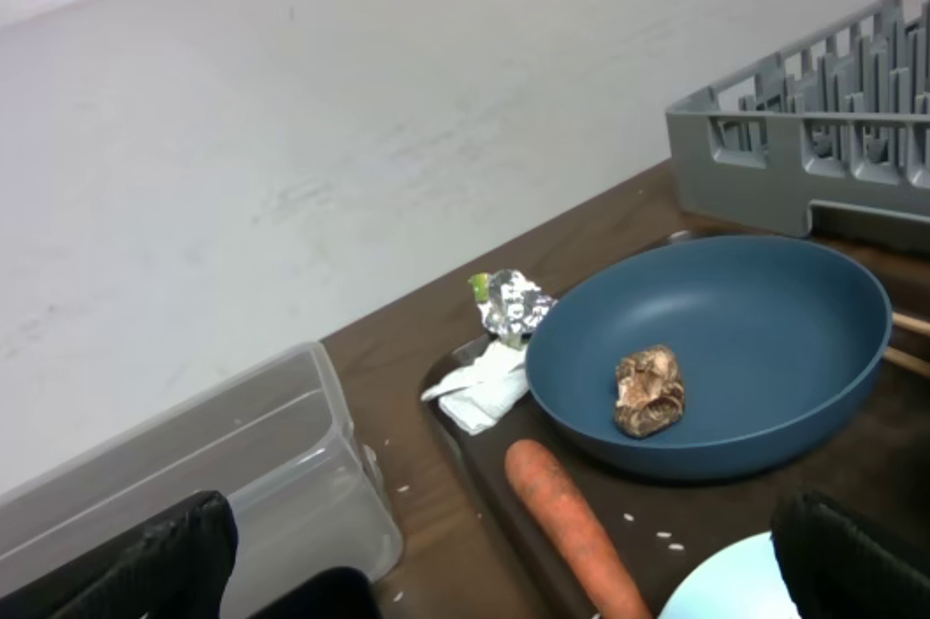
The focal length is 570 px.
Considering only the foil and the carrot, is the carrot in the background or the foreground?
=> the foreground
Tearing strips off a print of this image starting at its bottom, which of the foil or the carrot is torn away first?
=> the carrot
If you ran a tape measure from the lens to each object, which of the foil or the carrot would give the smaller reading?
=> the carrot
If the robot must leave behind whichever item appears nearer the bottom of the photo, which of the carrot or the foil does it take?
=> the foil
